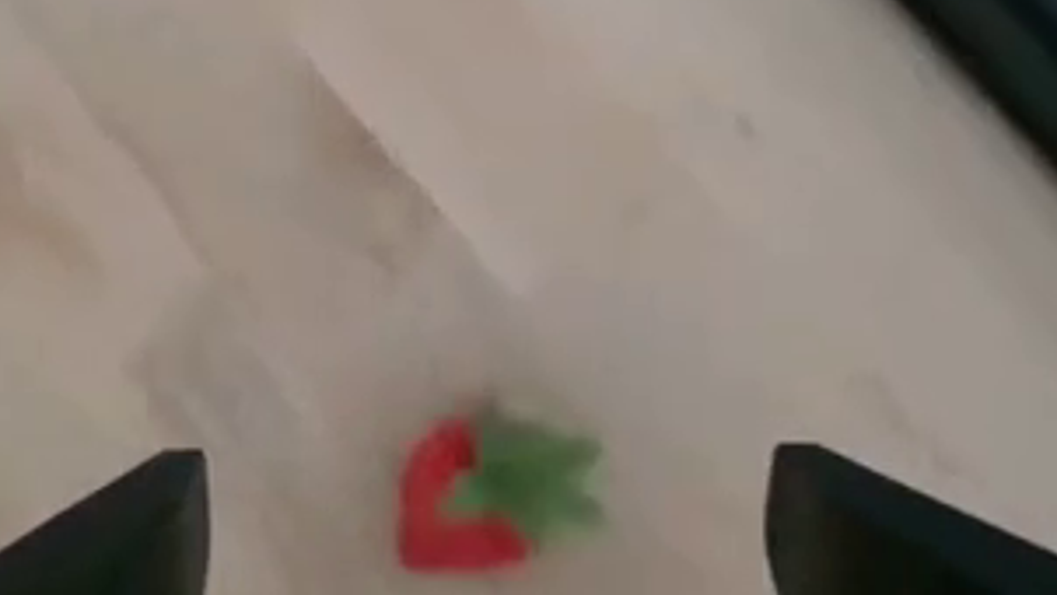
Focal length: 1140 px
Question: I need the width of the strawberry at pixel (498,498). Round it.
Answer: 4 centimetres

